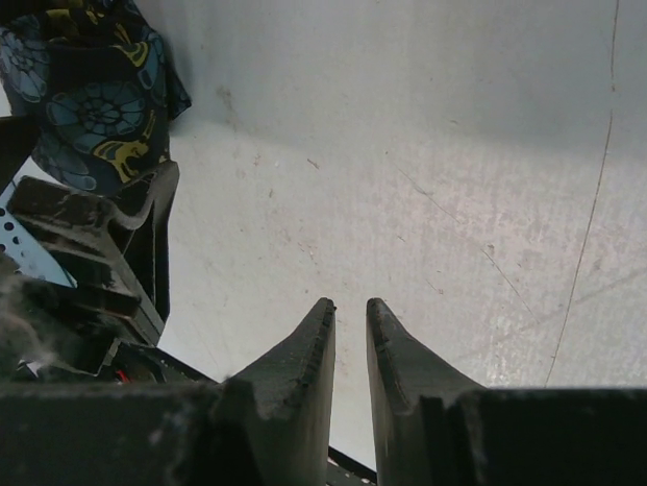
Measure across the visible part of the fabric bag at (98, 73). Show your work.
Real span: about 7.4 cm
Edges: (12, 110), (165, 45)
Span in pixels = sqrt((165 - 12)^2 + (110 - 45)^2) = 166 px
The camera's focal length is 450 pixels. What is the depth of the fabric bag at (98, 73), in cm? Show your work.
Distance from the camera = focal length * real span / span in pixels = 450 * 7.4 / 166 = 20.1 cm
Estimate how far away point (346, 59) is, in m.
0.175
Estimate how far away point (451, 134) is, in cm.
16.8
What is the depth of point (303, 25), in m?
0.177
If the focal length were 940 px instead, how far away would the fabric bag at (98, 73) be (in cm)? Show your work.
Distance from the camera = focal length * real span / span in pixels = 940 * 7.4 / 166 = 41.9 cm
